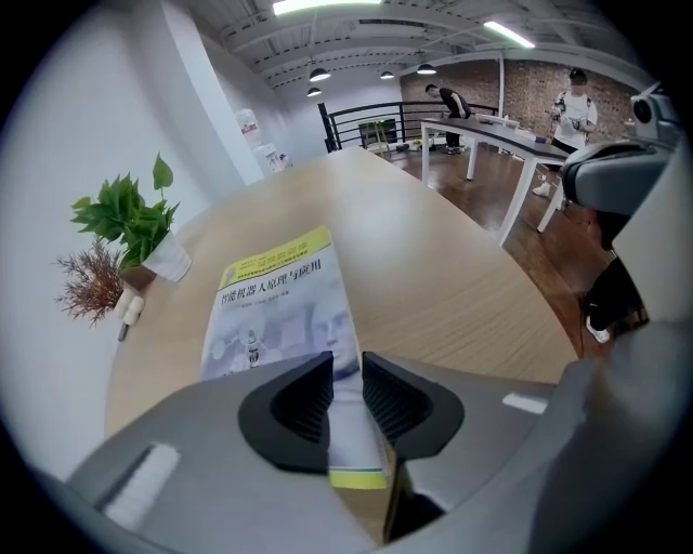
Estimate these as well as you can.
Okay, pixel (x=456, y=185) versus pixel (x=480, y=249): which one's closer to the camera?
pixel (x=480, y=249)
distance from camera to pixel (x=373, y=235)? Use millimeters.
213 mm
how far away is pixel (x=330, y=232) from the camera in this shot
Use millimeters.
237 mm
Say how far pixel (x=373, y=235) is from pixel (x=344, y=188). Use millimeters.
176 mm
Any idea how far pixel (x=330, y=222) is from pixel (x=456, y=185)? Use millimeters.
2126 mm
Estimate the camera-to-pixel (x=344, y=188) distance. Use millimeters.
325 mm
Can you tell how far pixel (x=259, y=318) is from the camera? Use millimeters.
157 mm
